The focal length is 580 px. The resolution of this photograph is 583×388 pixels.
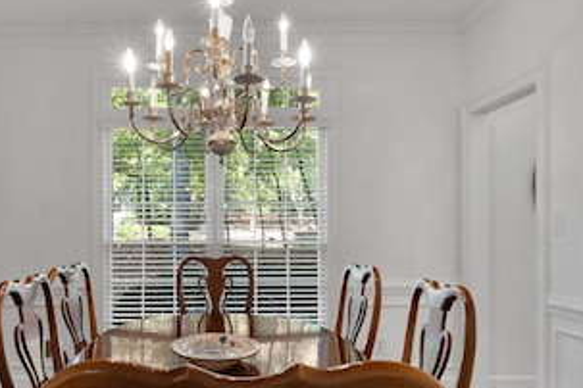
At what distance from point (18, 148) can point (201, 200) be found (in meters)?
1.37

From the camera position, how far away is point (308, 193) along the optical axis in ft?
13.9

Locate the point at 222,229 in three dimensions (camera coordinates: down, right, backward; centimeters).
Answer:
(26, -51, -412)

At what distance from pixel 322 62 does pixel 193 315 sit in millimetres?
2217

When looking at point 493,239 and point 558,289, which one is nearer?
point 558,289

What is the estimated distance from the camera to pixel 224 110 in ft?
7.16

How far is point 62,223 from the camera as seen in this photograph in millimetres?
4014

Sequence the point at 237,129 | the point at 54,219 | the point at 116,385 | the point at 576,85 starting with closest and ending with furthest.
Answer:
the point at 116,385 < the point at 237,129 < the point at 576,85 < the point at 54,219

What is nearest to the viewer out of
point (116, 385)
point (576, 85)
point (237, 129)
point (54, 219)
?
point (116, 385)

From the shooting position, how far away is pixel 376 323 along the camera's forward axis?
8.58ft

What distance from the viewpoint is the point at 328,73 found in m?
4.32

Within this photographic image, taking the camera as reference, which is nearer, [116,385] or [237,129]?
[116,385]

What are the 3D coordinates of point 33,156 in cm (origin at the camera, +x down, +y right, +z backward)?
(-27, -186, -403)

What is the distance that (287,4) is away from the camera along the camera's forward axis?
3943mm

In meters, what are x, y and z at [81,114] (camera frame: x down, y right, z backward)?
(-0.57, -1.52, -4.08)

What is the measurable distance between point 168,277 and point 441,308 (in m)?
2.77

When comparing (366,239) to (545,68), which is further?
(366,239)

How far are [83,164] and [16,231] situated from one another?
0.69 metres

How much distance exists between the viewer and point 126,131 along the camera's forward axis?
162 inches

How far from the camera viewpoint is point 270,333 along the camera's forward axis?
8.15 ft

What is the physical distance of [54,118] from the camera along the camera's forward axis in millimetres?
4060

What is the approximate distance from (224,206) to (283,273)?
65 centimetres

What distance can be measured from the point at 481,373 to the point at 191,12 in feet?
10.5
